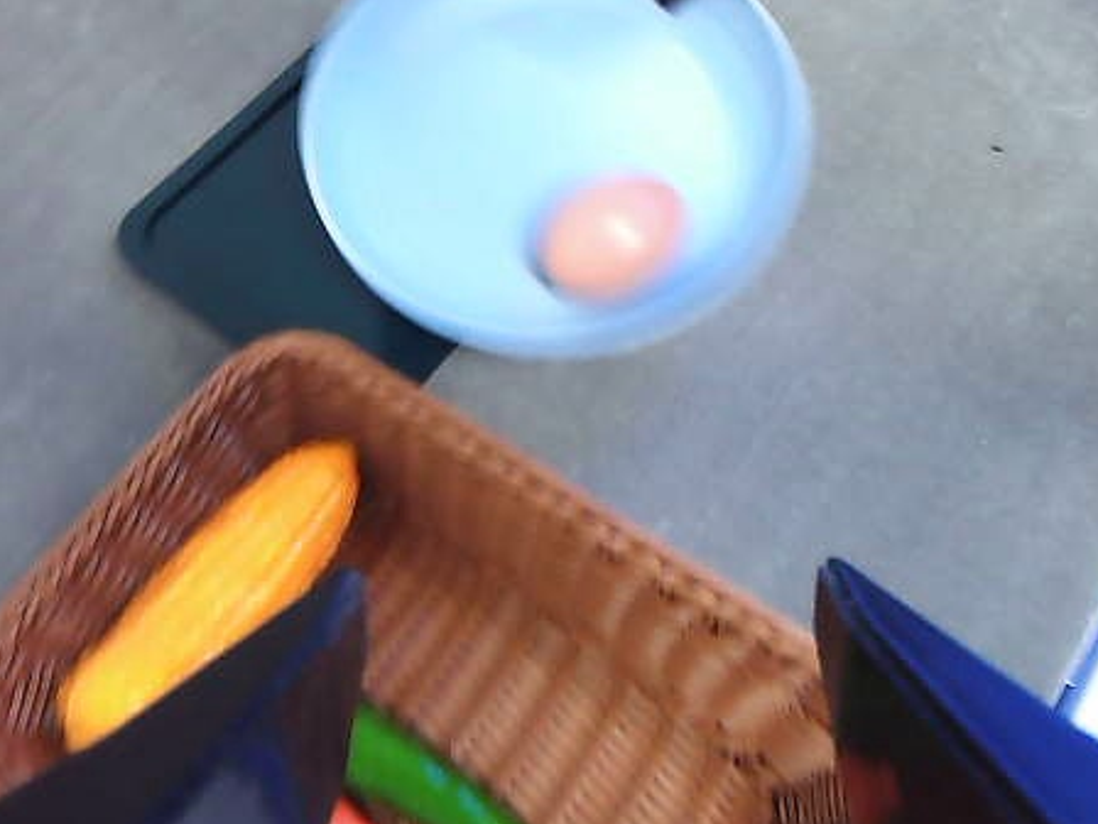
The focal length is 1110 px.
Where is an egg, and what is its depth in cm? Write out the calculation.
Location: (611, 239)
Endpoints: (540, 237), (682, 237)
Span in pixels = 682 - 540 = 142 px
Actual span ≈ 5.7 cm
Depth = focal length * actual span / span in pixels = 1110 * 5.7 / 142 = 44.6 cm
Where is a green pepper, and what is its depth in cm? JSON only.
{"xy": [393, 768], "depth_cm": 38.1}
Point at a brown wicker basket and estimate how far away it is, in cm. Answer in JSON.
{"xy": [643, 712], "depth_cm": 42.4}
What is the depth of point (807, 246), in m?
0.52
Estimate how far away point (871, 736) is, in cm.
10.5
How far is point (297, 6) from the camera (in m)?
0.60
